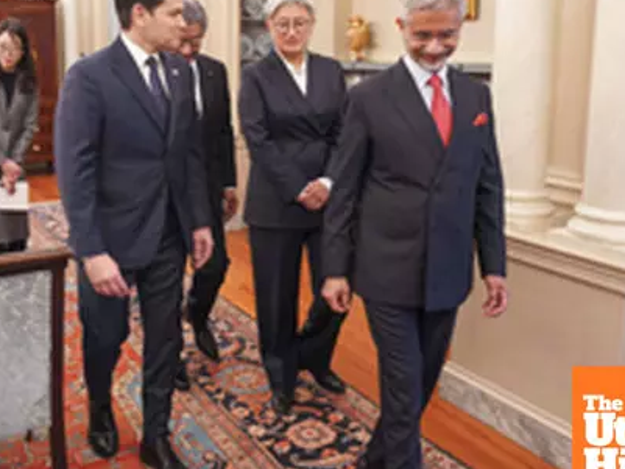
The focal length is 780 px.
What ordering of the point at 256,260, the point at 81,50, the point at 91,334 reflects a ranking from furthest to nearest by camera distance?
the point at 81,50, the point at 256,260, the point at 91,334

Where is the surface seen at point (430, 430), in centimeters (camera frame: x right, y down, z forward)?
(44, 73, 299)

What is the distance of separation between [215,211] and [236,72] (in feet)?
10.5

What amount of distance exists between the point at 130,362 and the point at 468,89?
2.15 metres

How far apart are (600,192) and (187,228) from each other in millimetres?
1440

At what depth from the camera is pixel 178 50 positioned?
2915 mm

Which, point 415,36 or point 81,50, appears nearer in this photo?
point 415,36

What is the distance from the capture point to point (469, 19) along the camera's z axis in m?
5.04

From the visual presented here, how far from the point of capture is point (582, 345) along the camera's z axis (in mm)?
2728

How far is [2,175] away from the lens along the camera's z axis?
364cm

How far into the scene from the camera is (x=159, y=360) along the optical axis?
2.45 meters

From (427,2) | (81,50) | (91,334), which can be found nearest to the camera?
(427,2)

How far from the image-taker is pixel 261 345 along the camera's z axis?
3.15 m

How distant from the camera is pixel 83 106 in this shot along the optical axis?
215 centimetres

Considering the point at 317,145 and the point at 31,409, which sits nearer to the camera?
the point at 31,409

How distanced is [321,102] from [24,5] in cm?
739

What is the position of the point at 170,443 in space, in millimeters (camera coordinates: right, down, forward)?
(-487, 717, 2688)

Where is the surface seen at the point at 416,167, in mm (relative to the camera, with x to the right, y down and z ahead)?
(271, -175, 2058)

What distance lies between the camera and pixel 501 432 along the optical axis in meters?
2.99

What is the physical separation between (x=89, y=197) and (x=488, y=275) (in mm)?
1155

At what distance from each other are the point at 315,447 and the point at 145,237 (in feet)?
3.32

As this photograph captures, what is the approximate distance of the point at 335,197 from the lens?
7.09 feet

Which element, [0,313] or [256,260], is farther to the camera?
[256,260]
